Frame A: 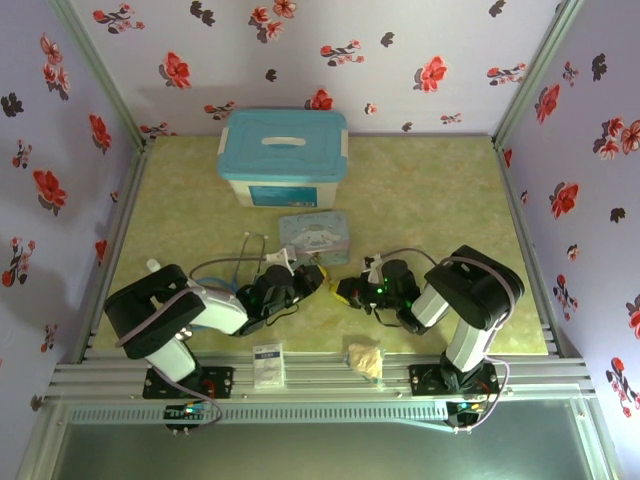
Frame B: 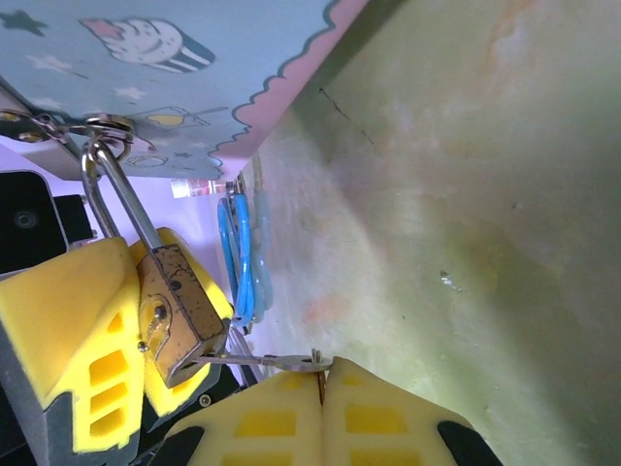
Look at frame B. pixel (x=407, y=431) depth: 6.2 cm.
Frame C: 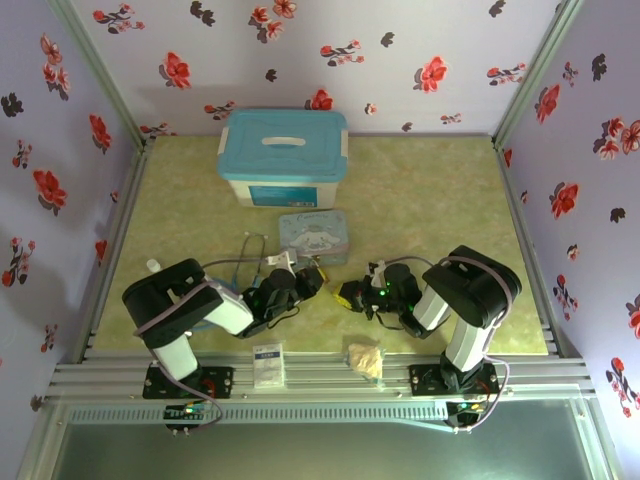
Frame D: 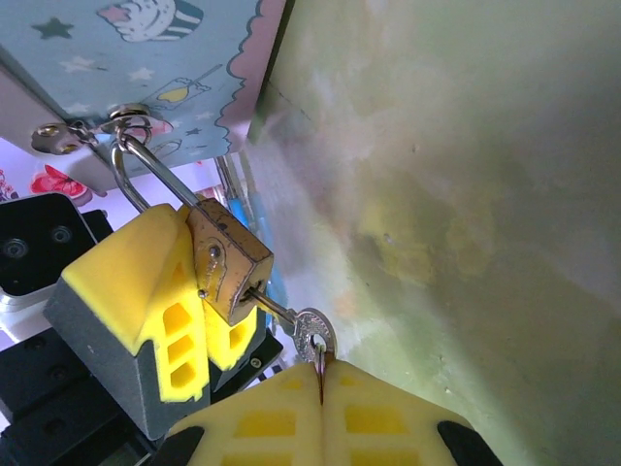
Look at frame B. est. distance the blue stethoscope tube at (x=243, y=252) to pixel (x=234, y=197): 4.8 cm.
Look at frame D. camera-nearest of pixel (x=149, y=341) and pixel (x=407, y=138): Pixel (x=407, y=138).
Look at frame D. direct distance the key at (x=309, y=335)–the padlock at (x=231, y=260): 2.8 cm.
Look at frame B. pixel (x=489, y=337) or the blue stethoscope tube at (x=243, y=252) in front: Pixel (x=489, y=337).
